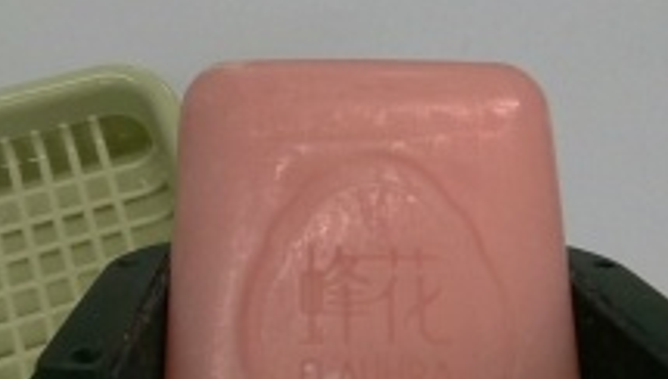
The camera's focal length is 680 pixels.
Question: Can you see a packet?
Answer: no

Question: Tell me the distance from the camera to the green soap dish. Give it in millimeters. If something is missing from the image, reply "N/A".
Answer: 181 millimeters

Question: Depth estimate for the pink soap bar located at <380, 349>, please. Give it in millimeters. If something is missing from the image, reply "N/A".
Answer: 78 millimeters

